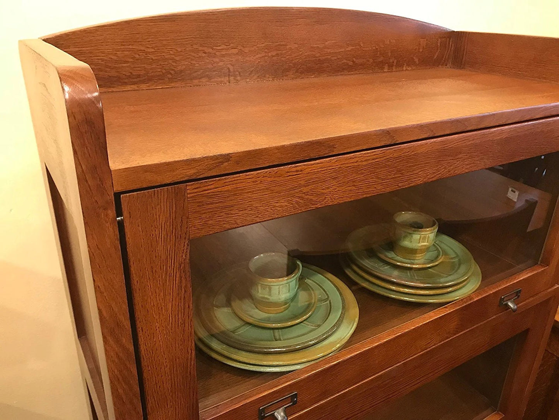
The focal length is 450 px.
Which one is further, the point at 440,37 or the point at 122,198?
the point at 440,37

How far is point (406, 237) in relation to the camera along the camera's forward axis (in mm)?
673

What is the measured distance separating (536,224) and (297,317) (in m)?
0.42

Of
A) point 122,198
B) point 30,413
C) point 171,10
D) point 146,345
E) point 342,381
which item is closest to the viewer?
point 122,198

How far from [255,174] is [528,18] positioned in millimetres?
1037

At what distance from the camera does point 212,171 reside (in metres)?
0.35

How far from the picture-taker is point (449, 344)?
25.2 inches

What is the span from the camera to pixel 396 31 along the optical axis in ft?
2.52

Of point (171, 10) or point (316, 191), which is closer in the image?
point (316, 191)

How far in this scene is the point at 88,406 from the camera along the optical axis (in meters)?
0.81

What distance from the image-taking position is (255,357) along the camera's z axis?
51cm

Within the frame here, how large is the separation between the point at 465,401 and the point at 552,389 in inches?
12.9

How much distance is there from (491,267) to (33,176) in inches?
27.2

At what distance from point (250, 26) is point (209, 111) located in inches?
8.8

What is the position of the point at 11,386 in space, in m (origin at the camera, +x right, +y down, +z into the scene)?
(-0.44, 0.29, 0.75)

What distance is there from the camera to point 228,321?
53 cm

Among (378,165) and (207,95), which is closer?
(378,165)

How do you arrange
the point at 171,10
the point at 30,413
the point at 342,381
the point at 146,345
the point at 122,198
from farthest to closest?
the point at 30,413 > the point at 171,10 > the point at 342,381 > the point at 146,345 > the point at 122,198

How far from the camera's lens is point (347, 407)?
22.4 inches

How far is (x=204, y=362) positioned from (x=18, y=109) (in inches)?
16.4

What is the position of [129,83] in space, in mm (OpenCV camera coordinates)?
(-194, -163, 585)

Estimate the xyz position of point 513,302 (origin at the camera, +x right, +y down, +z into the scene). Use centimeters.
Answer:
(35, 14, 69)

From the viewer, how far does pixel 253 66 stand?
2.17 feet
